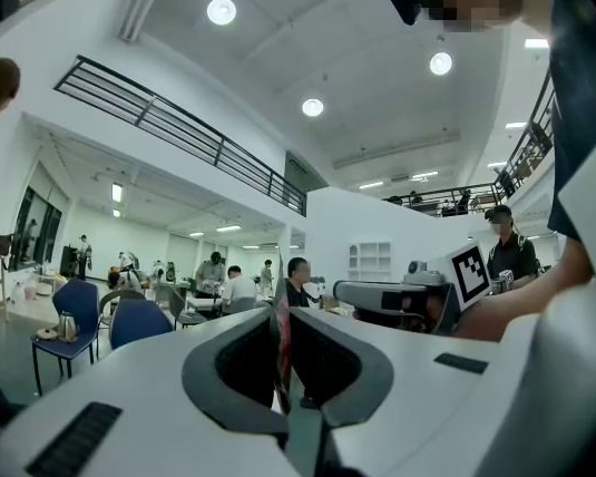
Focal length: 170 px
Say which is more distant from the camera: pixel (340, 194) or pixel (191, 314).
Pixel (340, 194).
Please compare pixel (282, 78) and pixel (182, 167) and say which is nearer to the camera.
Pixel (182, 167).
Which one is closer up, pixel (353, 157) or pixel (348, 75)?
Pixel (348, 75).
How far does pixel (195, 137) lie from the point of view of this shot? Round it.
8 ft.
